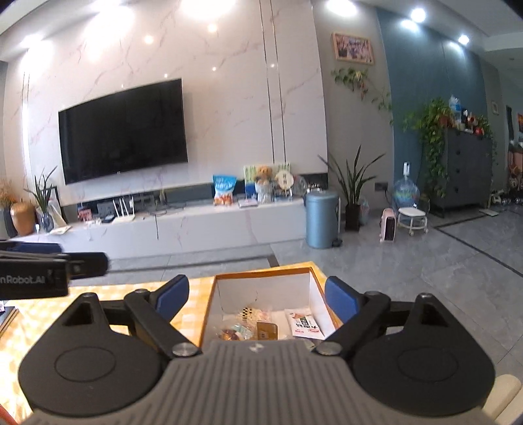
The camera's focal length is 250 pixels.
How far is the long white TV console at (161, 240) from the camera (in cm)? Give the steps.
Actual size ~ 31.4 cm
Edge pixels: (159, 214), (163, 255)
Size in the image = sqrt((163 - 159)**2 + (255 - 214)**2) = 41 px
Depth = focal length * actual size / size in the image = 250 * 31.4 / 41 = 191.5 cm
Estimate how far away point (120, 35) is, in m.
1.43
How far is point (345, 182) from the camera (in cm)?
205.8
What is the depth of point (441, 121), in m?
1.81
